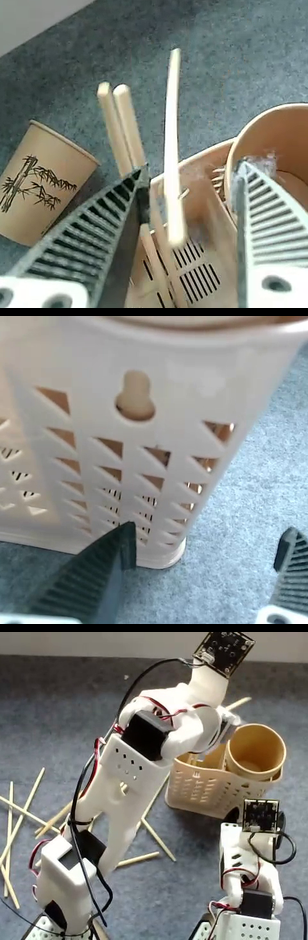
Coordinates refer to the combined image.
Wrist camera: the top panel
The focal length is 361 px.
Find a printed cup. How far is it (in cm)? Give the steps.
Pixel: (34, 186)
Endpoints: (7, 238), (67, 138)
Apparent span = √((67 - 7)² + (238 - 138)²) = 117 px
Real span ≈ 9.0 cm
Depth = focal length · real span / apparent span = 361 · 9.0 / 117 = 27.8 cm
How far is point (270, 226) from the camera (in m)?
0.096
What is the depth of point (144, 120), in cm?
37.9
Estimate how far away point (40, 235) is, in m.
0.305
